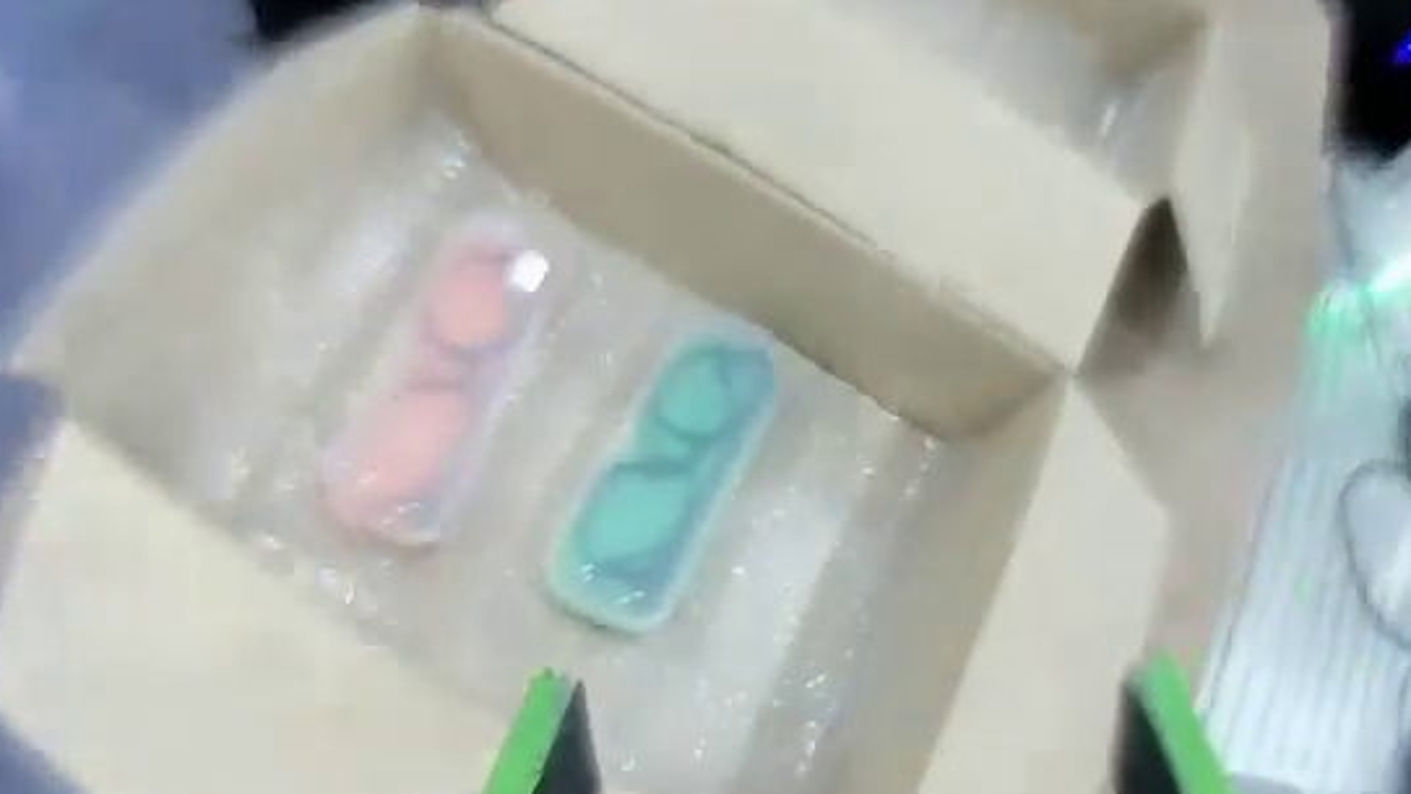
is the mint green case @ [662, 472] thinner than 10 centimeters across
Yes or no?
yes
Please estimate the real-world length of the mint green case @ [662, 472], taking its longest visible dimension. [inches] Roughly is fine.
approx. 6 inches
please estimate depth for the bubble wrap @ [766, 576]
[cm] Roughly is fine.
approx. 46 centimeters
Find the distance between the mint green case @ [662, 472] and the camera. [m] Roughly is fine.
approx. 0.43 meters
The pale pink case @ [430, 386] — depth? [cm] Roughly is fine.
approx. 43 centimeters
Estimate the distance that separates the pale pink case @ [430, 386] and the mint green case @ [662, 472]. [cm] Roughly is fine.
approx. 12 centimeters
